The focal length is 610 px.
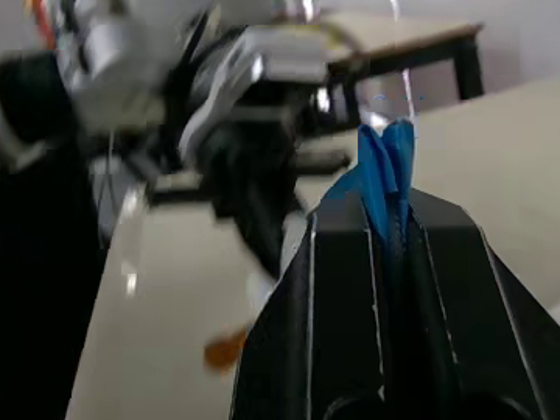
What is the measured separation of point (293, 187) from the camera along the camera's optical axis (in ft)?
1.048

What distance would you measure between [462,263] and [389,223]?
12 mm

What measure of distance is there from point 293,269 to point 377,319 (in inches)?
0.48

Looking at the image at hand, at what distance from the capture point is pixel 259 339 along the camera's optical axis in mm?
65

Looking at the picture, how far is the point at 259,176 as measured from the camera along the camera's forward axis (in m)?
0.311

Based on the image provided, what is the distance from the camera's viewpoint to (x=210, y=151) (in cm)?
32.0

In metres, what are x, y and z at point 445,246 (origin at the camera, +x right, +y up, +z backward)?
(0.019, -0.004, -0.070)

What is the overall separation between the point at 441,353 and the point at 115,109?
306mm

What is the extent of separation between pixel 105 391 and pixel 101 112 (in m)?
0.157

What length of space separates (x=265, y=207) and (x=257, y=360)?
240 millimetres

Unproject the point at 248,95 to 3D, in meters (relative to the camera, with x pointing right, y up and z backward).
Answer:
(-0.016, 0.057, -0.299)

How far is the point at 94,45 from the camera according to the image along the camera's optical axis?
0.322 m

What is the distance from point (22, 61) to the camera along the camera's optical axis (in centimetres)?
35.2

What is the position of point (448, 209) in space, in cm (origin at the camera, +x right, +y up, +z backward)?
(2.2, 0.0, -7.7)

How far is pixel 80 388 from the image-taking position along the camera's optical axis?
0.369m

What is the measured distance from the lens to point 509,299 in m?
0.065

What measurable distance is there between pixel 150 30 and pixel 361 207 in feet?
0.923

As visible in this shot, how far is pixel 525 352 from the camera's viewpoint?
6.1 centimetres
